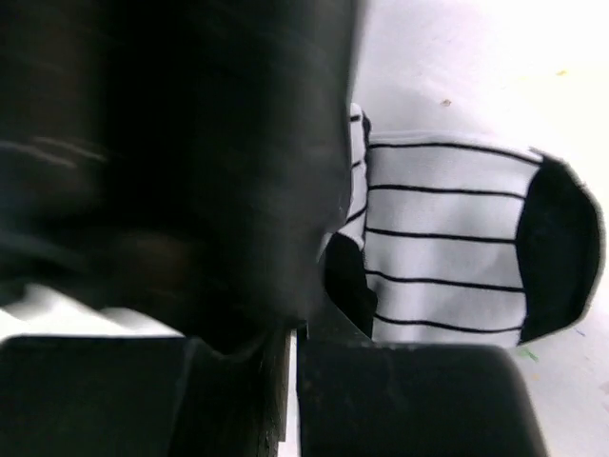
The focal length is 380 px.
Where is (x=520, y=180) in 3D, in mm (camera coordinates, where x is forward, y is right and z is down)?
(142, 79, -18)

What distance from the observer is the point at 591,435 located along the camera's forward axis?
13.7 centimetres

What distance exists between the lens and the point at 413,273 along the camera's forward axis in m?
0.148

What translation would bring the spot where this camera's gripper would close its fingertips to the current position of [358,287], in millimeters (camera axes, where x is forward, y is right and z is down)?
(2, 24, 6)

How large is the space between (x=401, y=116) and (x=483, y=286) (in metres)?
0.075

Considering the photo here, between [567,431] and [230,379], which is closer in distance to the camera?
[230,379]

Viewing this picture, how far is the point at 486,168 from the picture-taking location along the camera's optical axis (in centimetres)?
14.3

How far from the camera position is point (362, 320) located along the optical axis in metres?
0.150

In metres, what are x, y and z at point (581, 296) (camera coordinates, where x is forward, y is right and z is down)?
(0.137, 0.100, 0.026)

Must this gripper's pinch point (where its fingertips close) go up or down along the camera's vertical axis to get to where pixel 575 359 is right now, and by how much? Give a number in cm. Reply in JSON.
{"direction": "down", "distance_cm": 3.1}

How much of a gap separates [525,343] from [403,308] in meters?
0.047

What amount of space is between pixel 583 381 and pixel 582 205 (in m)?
0.065

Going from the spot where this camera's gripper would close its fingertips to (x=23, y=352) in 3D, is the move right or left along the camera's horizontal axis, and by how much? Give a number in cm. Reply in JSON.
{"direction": "left", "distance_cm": 2.1}

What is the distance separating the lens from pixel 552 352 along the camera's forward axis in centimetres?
14.0

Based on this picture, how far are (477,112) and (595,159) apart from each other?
46 millimetres

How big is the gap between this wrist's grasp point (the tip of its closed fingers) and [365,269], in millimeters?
27

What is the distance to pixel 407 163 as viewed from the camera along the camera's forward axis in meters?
0.149

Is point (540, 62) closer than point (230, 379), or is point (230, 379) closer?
point (230, 379)

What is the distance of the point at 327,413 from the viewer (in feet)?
0.098

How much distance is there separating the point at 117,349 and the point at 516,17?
17.6cm

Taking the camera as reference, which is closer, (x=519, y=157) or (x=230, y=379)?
(x=230, y=379)

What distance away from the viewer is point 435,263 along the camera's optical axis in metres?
0.147

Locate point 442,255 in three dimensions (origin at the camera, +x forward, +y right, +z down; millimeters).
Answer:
(146, 51, 11)

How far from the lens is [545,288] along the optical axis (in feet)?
0.455

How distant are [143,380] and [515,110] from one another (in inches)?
6.24
